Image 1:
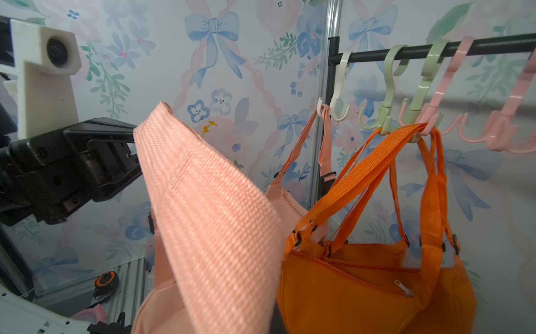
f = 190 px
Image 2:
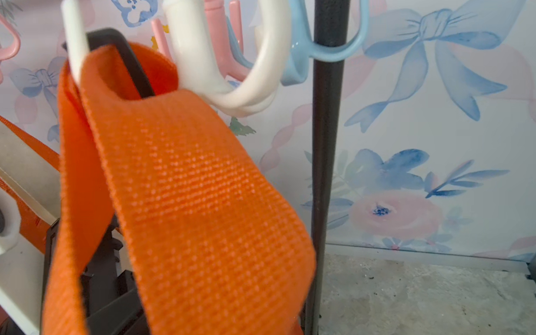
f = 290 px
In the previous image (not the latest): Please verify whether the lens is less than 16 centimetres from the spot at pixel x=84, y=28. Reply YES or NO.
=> NO
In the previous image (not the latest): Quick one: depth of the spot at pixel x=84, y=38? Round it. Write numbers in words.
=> forty centimetres
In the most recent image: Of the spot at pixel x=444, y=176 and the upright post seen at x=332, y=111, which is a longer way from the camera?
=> the spot at pixel x=444, y=176
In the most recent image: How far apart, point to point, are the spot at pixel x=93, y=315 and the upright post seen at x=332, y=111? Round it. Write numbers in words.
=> seventeen centimetres
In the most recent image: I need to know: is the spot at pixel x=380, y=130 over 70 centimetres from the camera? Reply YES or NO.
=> NO
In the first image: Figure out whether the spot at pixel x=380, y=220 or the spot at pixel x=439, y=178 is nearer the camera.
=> the spot at pixel x=439, y=178
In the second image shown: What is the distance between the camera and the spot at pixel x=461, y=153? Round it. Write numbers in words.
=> forty-five centimetres
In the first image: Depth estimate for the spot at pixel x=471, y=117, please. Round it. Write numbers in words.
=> forty-three centimetres
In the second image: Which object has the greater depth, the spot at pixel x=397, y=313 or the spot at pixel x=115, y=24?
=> the spot at pixel x=115, y=24
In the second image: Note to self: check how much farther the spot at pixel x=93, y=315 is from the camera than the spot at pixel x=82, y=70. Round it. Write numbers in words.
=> eight centimetres
